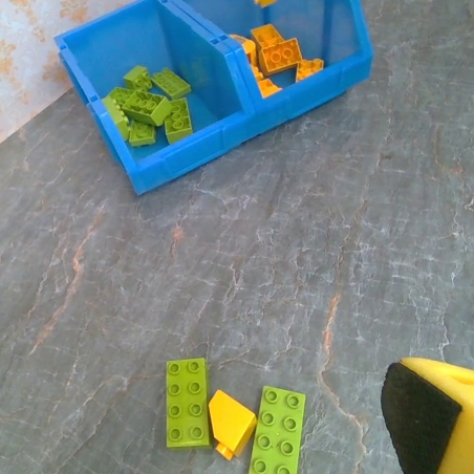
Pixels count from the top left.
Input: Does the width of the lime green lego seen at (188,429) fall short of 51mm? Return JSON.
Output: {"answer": true}
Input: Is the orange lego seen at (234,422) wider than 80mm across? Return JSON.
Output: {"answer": false}
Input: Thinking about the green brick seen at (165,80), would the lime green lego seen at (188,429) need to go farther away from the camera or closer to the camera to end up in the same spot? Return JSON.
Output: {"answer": "farther"}
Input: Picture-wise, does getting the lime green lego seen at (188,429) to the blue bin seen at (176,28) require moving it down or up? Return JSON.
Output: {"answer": "up"}
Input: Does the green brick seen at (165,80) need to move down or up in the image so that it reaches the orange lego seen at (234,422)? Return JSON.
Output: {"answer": "down"}
